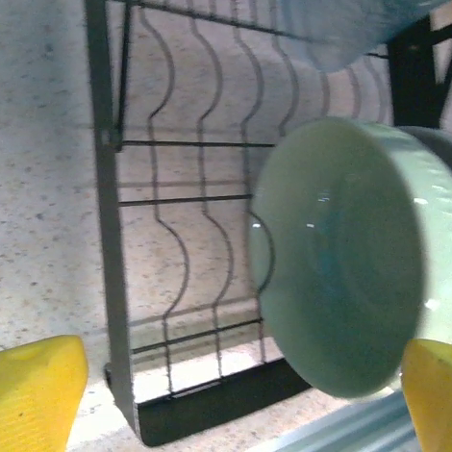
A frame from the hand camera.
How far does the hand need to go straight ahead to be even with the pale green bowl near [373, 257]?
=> 14.2 centimeters.
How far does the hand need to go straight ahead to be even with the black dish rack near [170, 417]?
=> 6.5 centimeters.
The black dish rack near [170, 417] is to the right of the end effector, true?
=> Nope.
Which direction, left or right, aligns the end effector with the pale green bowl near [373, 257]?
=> Right.
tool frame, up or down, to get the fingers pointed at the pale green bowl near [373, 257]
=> Down.
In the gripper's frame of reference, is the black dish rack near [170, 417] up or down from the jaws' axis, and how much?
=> Down: 11.7 centimeters.
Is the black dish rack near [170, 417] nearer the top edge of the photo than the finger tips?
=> Nope.
